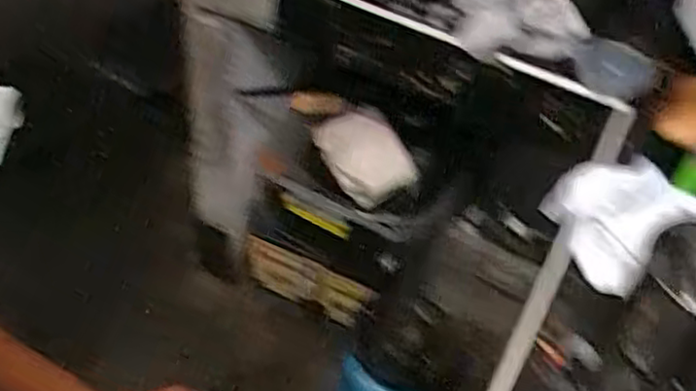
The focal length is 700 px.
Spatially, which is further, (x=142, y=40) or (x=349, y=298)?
(x=349, y=298)

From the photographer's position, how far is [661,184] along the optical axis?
2.607 feet

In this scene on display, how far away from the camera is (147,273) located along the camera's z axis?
182.7 centimetres

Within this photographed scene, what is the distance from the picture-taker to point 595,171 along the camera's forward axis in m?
0.82

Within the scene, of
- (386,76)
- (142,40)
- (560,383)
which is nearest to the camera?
(560,383)

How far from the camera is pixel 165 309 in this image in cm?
178.4

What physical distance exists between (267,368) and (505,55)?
1019mm

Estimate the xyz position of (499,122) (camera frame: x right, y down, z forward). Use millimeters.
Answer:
(244, -119, 1135)

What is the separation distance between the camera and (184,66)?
4.738 ft

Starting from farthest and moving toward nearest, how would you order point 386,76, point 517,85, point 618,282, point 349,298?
point 349,298 → point 386,76 → point 517,85 → point 618,282

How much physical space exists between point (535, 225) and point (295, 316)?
0.66 metres

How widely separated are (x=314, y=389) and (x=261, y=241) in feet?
1.24

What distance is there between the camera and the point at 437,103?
3.882 feet

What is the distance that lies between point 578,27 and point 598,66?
0.07 m

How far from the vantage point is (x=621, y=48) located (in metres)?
1.04

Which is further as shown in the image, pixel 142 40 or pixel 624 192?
pixel 142 40

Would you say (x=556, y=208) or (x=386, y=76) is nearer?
(x=556, y=208)

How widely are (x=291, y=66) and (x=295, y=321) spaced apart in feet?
2.28

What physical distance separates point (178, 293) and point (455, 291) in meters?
0.70

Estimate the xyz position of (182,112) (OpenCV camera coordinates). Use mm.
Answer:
(-366, -184, 1553)

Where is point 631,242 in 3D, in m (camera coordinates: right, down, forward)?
(0.312, 0.052, 0.773)

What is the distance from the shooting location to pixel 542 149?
1.15 metres

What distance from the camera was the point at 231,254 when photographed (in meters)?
1.79
